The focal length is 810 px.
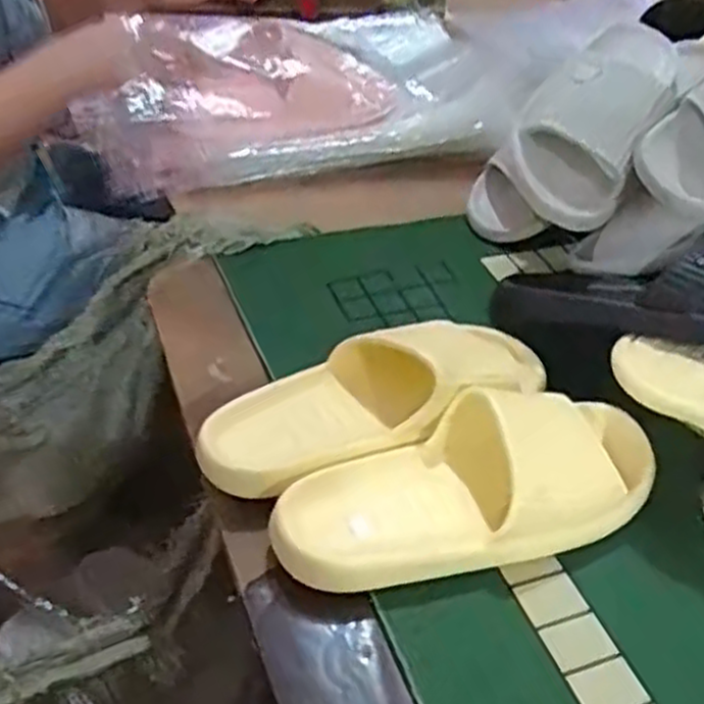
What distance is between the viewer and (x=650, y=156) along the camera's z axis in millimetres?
662

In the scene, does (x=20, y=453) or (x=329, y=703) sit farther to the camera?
(x=20, y=453)

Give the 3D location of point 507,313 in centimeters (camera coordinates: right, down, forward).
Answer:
(12.7, -3.1, 65.8)

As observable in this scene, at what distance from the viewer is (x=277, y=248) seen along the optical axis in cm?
79.2

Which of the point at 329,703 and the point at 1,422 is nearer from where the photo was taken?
the point at 329,703

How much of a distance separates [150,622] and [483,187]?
523mm

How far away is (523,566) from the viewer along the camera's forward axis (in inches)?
19.51

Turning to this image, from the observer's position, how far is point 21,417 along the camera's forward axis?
94.1cm

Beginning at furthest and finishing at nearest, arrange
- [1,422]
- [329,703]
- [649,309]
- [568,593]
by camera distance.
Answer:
1. [1,422]
2. [649,309]
3. [568,593]
4. [329,703]

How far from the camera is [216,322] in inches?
29.48

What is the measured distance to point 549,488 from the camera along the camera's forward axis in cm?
49.2

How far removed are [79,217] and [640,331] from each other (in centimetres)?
78.0

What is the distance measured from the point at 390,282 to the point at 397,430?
0.792 ft

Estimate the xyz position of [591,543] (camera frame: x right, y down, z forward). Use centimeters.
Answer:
(15.5, 12.4, 51.3)

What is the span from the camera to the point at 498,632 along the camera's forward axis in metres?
0.46

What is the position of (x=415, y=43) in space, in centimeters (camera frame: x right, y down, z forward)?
(9.2, -43.9, 118.3)

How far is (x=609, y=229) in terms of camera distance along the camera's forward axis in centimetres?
72.0

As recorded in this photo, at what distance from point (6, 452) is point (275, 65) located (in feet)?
1.77

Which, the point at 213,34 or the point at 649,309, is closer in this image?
the point at 649,309

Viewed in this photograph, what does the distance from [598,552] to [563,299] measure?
0.661ft

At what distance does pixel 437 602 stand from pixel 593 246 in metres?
0.40

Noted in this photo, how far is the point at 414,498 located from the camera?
0.52 meters

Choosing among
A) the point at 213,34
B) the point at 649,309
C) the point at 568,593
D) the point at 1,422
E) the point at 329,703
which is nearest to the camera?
the point at 329,703
